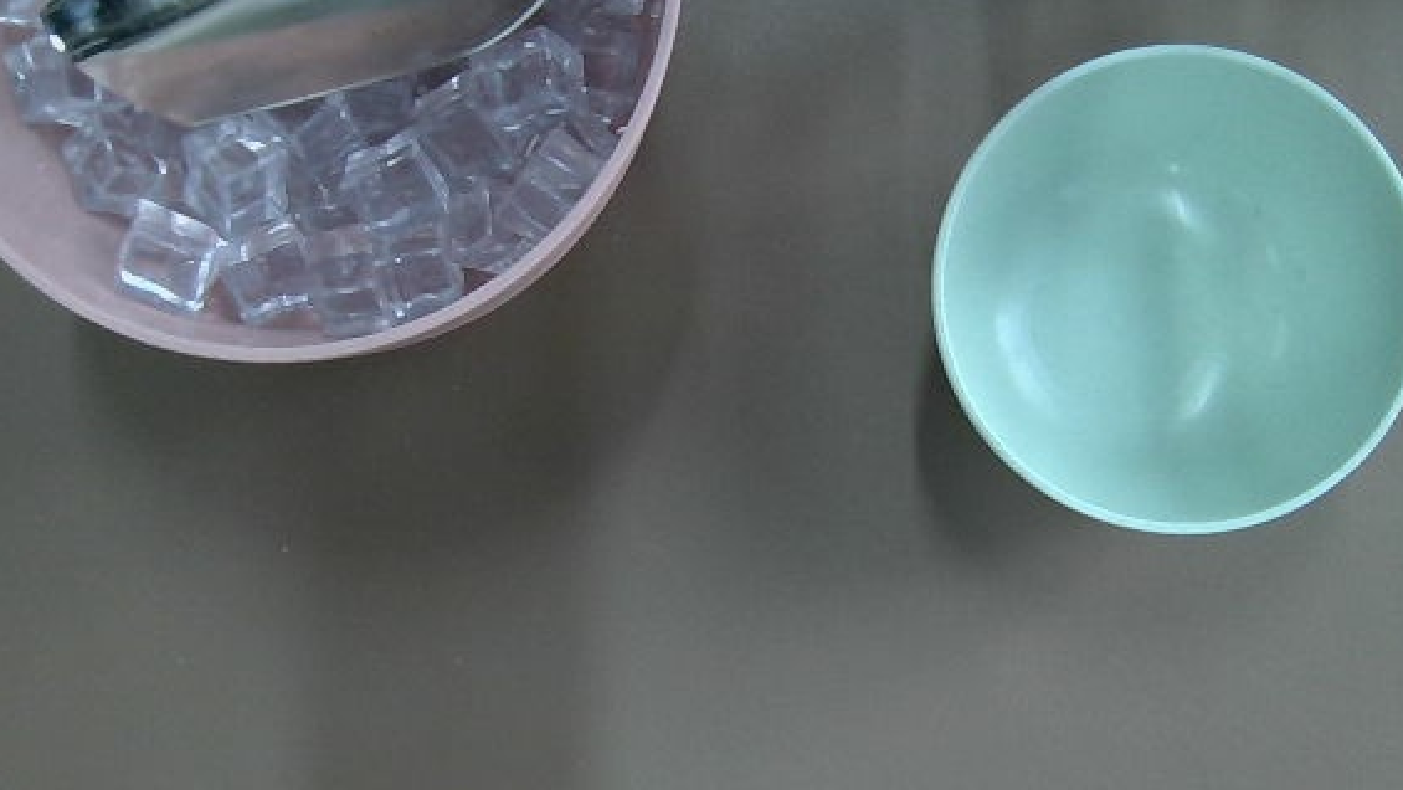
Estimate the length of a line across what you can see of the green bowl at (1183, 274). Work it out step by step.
Real size ≈ 13.4 cm
Opposite edges: (1181, 45), (1181, 532)
Size in pixels = 532 - 45 = 487 px
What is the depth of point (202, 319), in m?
0.314
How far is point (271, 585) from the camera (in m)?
0.367
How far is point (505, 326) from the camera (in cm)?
36.9
